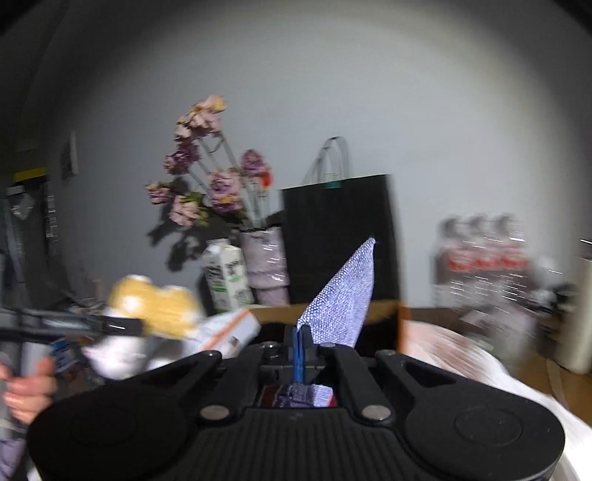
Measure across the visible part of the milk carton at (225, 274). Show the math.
True size ≈ 10.8 cm
Endpoints: (207, 279), (246, 269)
Size in the image = √((246 - 207)² + (279 - 269)²) = 40 px
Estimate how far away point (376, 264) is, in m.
0.541
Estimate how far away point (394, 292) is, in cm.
53.7
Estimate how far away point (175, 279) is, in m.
1.064
